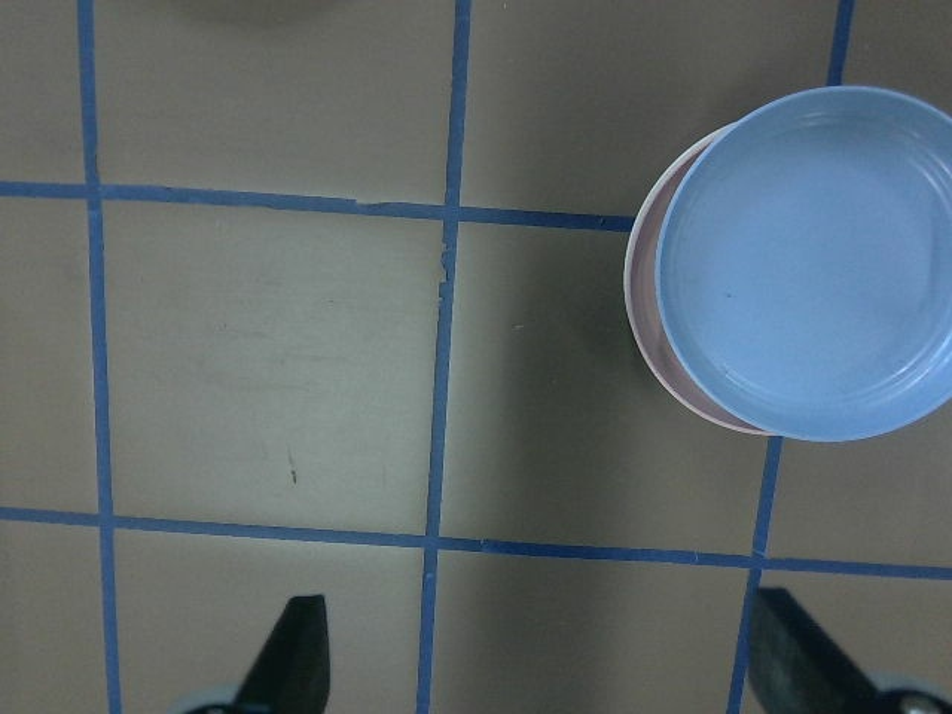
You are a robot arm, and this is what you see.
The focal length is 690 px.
> You're trying to reach the light blue plate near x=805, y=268. Move left or right?
right
> State the up/down offset of the light blue plate from the gripper's pointing line in the gripper's frame. [cm] Number only. Positive means up.
8.5
> What is the depth gap between the gripper fingertips and the light blue plate, along the approach direction only? [cm] Number only.
26.4
